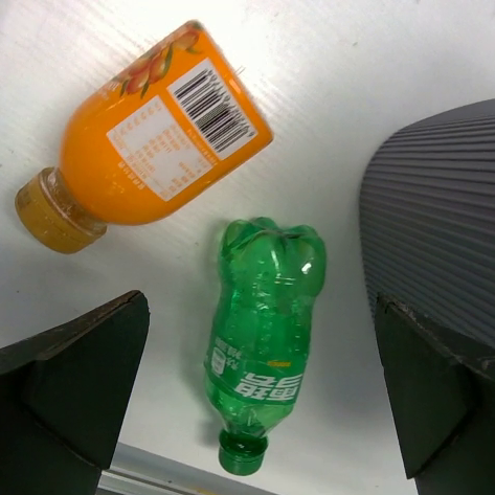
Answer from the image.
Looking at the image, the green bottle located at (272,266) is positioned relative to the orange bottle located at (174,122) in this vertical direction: down.
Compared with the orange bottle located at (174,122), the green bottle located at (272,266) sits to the right in the photo.
